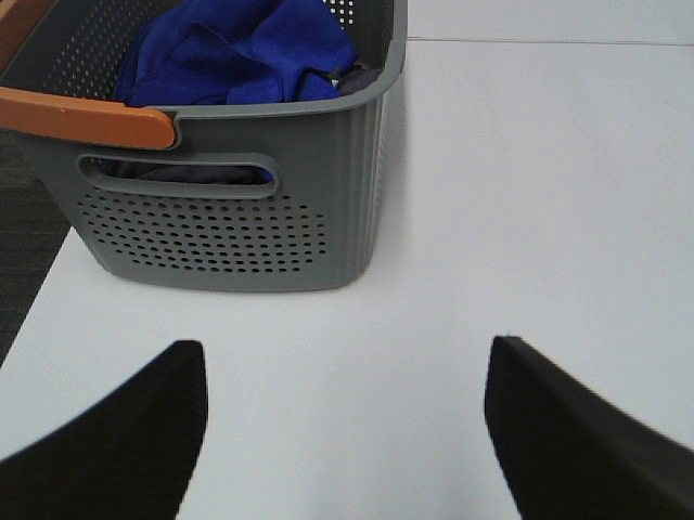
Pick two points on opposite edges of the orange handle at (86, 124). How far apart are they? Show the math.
Physical span ≈ 2.5 cm
Opposite edges: (84, 142), (90, 98)
Span in the image = √((90 - 84)² + (142 - 98)²) = 44 px
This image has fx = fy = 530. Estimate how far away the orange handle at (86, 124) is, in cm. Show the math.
Distance = focal length × physical span / span in the image = 530 × 2.5 / 44 = 30.1 cm
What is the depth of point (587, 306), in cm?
42.3
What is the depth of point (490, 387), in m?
0.118
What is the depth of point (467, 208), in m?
0.493
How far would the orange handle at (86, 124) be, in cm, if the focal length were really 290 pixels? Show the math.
Distance = focal length × physical span / span in the image = 290 × 2.5 / 44 = 16.5 cm
